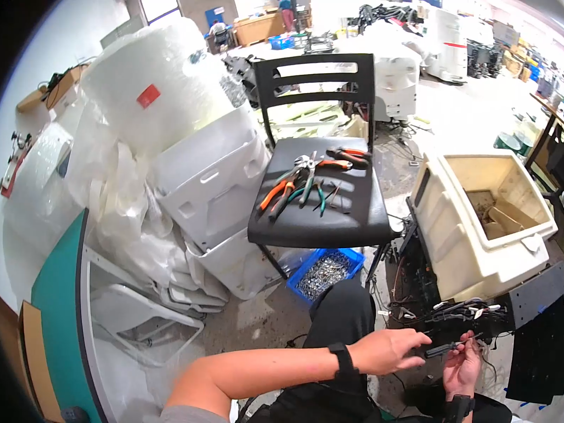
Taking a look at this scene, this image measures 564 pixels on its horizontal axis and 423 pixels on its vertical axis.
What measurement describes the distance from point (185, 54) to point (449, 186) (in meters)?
0.828

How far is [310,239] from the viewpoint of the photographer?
0.585 meters

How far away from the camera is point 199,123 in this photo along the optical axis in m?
0.672

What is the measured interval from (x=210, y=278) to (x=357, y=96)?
0.856 m

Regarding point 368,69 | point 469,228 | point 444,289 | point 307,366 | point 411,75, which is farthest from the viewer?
point 411,75

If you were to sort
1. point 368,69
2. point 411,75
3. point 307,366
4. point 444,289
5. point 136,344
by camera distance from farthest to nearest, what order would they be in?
1. point 411,75
2. point 136,344
3. point 368,69
4. point 444,289
5. point 307,366

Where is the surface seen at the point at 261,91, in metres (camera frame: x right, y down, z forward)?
(-0.075, -0.383, 0.618)

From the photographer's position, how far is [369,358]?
0.237 metres

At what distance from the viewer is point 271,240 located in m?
0.619

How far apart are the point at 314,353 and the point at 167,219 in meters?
0.702

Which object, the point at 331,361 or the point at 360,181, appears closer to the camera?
the point at 331,361

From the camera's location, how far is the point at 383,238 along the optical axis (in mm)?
537

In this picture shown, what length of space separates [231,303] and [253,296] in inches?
4.49

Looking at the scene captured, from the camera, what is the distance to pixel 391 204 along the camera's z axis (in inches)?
41.31

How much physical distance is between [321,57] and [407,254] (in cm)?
71.6

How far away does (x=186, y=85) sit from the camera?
0.553m

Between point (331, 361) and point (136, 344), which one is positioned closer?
point (331, 361)

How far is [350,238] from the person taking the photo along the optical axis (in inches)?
21.80

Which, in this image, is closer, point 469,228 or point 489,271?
point 489,271

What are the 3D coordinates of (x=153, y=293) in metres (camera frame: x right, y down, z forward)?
(-0.464, 0.277, 0.631)

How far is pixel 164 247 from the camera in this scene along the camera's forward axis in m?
0.633

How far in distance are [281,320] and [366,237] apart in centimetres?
55.8

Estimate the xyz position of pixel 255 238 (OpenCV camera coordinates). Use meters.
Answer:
(-0.078, 0.079, 0.630)
